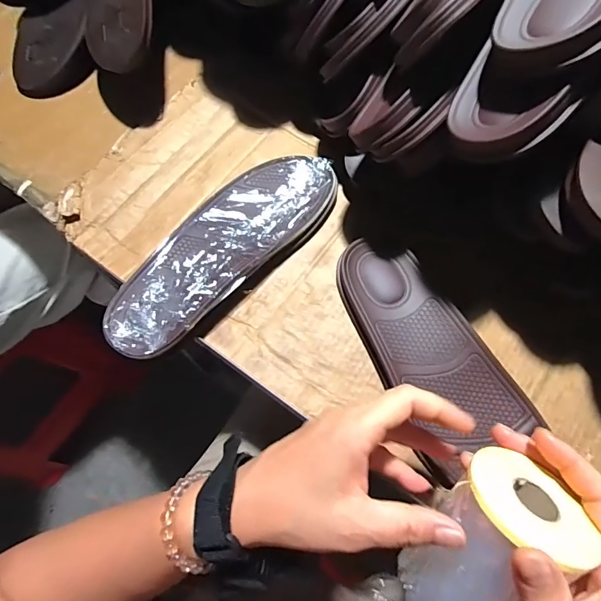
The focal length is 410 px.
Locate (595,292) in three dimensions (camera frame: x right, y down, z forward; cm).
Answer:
(25.5, -0.7, 35.4)

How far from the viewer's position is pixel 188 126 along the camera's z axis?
0.480 metres

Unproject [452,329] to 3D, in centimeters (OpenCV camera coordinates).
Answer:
(13.8, 2.6, 37.1)

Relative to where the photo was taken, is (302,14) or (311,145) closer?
(302,14)

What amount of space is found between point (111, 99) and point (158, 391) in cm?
93.7

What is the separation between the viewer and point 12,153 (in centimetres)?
46.2

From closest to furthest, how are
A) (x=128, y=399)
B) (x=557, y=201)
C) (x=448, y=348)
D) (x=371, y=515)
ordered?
(x=371, y=515)
(x=557, y=201)
(x=448, y=348)
(x=128, y=399)

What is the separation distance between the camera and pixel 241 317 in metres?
0.399

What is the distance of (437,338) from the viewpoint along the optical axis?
1.213ft

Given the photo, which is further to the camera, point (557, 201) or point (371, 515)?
point (557, 201)

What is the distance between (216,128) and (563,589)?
0.503 m

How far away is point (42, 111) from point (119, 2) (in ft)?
0.503

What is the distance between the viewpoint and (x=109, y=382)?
3.610 feet

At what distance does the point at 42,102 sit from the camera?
48.3 centimetres

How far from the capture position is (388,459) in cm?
28.1

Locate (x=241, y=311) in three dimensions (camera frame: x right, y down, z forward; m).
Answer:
(-0.058, 0.010, 0.402)

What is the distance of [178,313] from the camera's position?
359 millimetres

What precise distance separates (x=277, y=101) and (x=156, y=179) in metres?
0.170

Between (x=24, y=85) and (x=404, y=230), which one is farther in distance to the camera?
(x=24, y=85)

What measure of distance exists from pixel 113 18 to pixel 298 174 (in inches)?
9.70

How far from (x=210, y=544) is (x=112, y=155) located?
408 mm

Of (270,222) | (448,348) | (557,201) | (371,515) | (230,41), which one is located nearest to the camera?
(371,515)

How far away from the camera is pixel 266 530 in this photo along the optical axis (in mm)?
232
